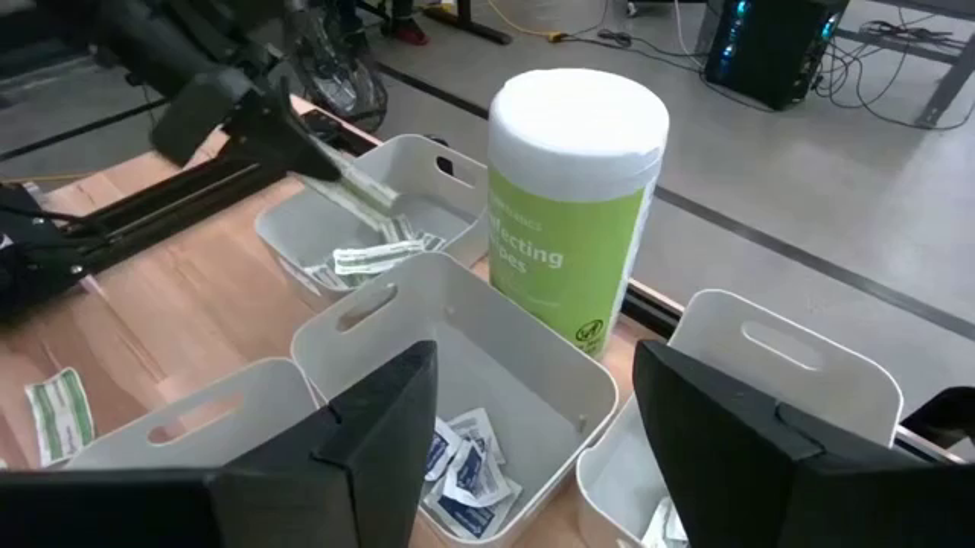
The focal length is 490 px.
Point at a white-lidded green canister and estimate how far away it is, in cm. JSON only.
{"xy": [581, 122], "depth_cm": 27.6}
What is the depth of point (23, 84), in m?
2.525
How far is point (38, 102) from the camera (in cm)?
240.7
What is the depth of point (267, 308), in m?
0.459
